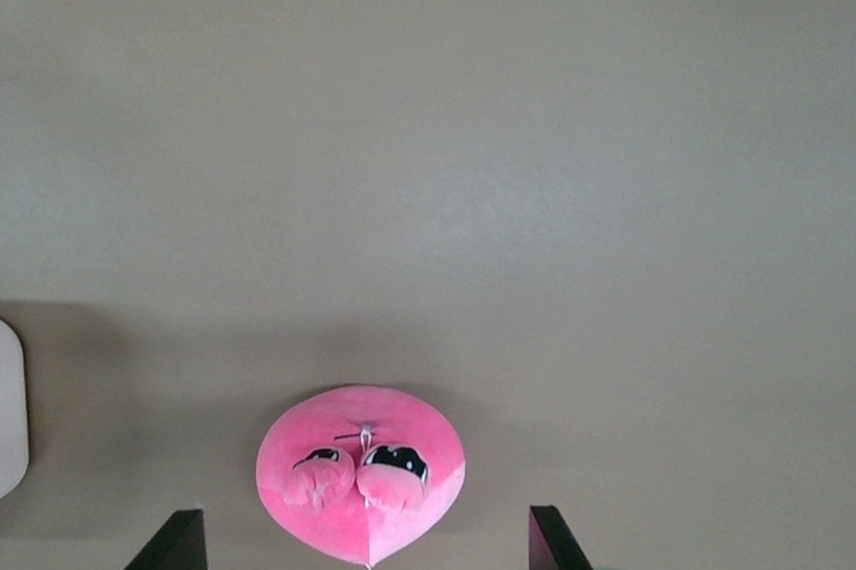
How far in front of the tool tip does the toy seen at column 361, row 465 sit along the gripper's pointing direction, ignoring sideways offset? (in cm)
24.2 centimetres forward.
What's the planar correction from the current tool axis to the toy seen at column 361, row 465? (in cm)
It's 1.9 centimetres to the left and 8.0 centimetres down in the gripper's frame.
